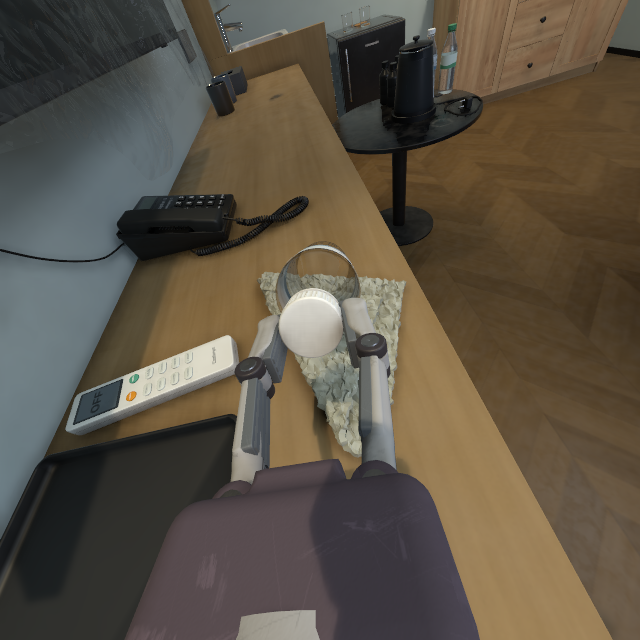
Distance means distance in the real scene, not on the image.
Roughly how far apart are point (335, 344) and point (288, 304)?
29 millimetres

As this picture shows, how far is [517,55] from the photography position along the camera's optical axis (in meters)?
2.13

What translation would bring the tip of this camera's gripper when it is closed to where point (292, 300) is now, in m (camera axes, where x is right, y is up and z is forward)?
(-0.010, 0.017, -0.004)

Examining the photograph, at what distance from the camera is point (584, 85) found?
2.19 meters

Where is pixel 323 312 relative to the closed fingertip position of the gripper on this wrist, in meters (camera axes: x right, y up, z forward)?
(0.005, 0.011, -0.006)

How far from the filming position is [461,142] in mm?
2053

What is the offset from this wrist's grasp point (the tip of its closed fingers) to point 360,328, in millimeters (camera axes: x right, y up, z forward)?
(20, 4, -18)

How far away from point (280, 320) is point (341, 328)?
0.094ft

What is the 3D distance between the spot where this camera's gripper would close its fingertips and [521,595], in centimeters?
19.8

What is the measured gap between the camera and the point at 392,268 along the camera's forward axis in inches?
13.55

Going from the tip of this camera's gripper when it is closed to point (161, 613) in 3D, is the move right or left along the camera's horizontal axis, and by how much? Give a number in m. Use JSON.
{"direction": "left", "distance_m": 0.022}

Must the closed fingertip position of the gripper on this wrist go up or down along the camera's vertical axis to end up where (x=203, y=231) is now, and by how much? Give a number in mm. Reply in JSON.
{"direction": "up", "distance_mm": 156}

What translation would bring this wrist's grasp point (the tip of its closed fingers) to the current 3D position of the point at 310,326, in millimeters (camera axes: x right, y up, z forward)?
(-1, 5, -4)

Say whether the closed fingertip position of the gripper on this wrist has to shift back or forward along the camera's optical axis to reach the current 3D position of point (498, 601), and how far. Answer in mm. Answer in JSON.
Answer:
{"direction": "forward", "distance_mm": 30}

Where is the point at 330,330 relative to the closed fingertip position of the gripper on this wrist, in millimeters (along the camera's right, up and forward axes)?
(8, 3, -3)

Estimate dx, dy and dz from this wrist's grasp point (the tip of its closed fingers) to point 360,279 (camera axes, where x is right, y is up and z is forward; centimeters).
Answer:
(5.2, 5.7, 20.0)

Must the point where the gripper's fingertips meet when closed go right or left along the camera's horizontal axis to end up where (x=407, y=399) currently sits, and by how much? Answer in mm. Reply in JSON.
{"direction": "right", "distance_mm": 81}

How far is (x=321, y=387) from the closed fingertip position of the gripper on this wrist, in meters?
0.13

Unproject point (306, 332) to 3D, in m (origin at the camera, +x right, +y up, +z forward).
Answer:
(-0.006, -0.006, 0.127)

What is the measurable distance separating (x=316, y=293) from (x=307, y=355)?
3.0 cm
